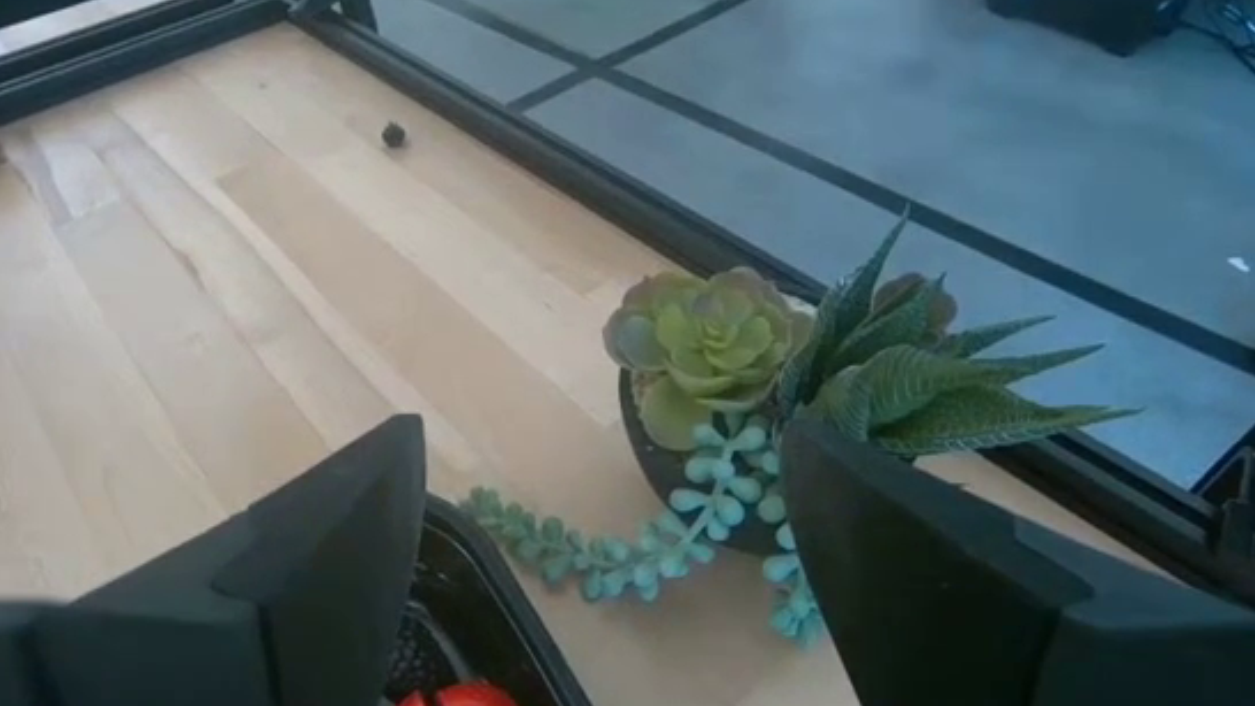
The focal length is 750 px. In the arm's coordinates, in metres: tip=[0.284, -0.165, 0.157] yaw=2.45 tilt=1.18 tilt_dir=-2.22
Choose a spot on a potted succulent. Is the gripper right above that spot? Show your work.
Potted succulent: pixel (796, 389)
Spot straight below the gripper: below the picture
Gap right in the picture ≈ 0.057 m
Gap up in the picture ≈ 0.085 m
Picture right, in the arm's axes = (cos(yaw), sin(yaw)) = (cos(2.45), sin(2.45)) = (-0.770, 0.638)
Picture up, in the arm's axes = (-sin(yaw), cos(yaw)) = (-0.638, -0.770)
Move = gap right × picture right + gap up × picture up = 0.057 × (-0.770, 0.638) + 0.085 × (-0.638, -0.770) = (-0.098, -0.029) m
New position = tip + move = (0.284, -0.165) + (-0.098, -0.029) = (0.186, -0.194) m
Length of the move = √((-0.098)² + (-0.029)²) = 0.102 m
Lined up (within 0.02 m)? 0.102 ≥ 0.02, so no
